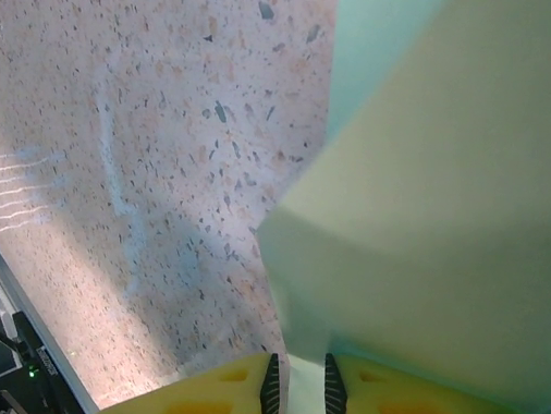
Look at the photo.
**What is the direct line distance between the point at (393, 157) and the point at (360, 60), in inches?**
0.6

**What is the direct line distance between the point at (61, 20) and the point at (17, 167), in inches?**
6.4

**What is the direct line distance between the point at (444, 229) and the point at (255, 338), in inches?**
2.7

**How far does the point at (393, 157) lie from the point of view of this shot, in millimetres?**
67

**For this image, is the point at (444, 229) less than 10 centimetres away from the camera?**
yes

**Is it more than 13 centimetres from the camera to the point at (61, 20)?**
yes

